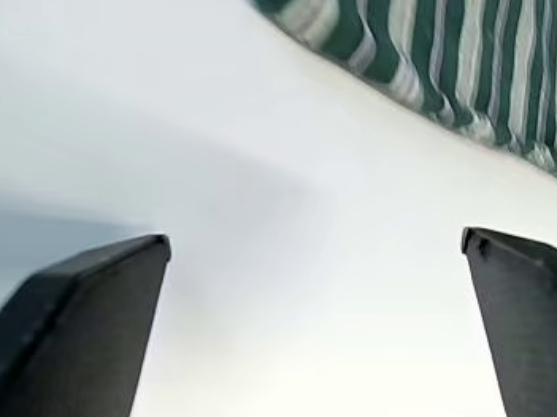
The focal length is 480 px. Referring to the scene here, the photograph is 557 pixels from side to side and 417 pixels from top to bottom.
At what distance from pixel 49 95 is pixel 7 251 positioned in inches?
1.33

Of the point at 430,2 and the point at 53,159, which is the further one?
the point at 430,2

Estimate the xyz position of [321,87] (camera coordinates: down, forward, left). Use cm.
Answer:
(-3.7, 14.8, -1.3)

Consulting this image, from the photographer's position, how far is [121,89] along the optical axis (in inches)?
4.56

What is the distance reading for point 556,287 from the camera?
65mm

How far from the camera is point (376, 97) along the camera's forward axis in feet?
0.531

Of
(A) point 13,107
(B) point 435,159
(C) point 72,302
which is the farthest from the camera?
(B) point 435,159

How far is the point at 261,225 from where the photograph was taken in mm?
133

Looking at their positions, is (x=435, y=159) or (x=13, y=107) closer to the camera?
(x=13, y=107)

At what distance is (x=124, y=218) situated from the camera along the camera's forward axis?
0.114m

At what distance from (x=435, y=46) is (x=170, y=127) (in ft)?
0.381

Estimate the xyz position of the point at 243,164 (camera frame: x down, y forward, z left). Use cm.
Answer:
(-1.2, 13.1, 0.9)

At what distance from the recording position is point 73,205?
11.0 centimetres

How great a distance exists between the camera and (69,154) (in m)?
0.110

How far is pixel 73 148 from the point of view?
4.36 inches

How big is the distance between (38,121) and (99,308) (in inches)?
1.99

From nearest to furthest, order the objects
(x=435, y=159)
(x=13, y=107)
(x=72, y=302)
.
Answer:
1. (x=72, y=302)
2. (x=13, y=107)
3. (x=435, y=159)

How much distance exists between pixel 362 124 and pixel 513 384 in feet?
0.315

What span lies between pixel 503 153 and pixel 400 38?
0.077m

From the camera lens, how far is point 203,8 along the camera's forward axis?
0.417 ft

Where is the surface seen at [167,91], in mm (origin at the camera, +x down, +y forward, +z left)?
(-29, 121, 27)

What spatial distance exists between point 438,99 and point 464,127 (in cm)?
2.0

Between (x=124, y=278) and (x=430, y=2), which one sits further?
(x=430, y=2)
